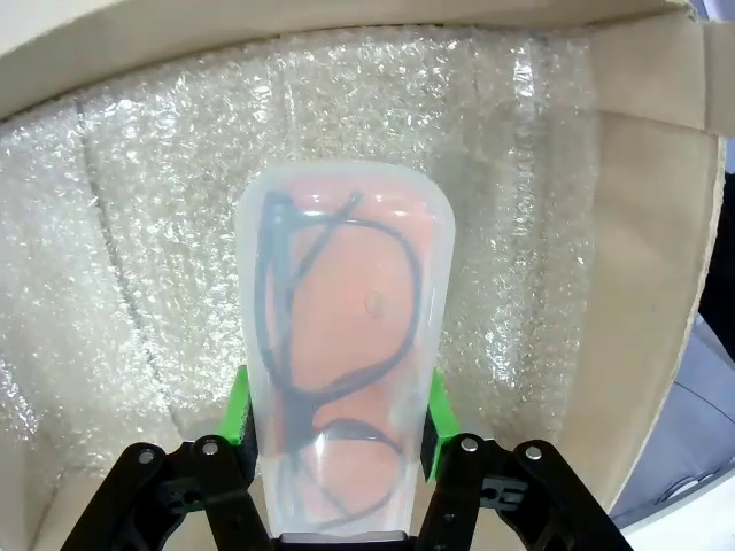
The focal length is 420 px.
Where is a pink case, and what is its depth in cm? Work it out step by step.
Location: (346, 346)
Edge pixels: (248, 349), (436, 349)
Size in pixels = 436 − 248 = 188 px
True size ≈ 5.4 cm
Distance = focal length × true size ÷ size in pixels = 420 × 5.4 ÷ 188 = 12.1 cm
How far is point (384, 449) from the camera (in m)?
0.121
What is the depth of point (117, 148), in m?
0.152
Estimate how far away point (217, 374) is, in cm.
20.9
